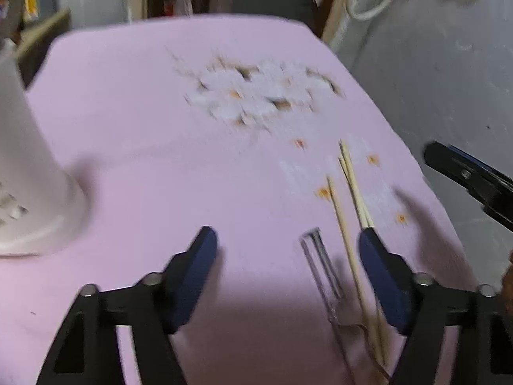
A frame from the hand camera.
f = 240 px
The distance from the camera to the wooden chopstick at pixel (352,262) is 15.7 centimeters.
